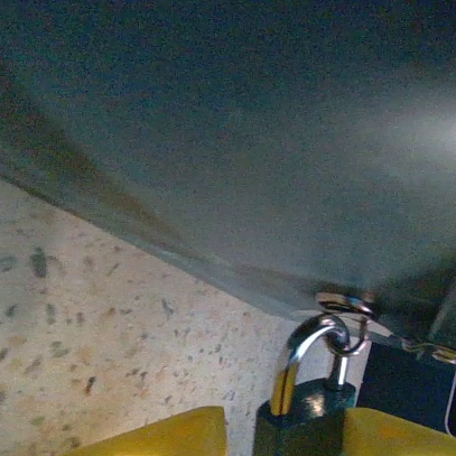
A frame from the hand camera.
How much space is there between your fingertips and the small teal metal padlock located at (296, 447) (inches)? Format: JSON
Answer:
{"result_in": 0.2}
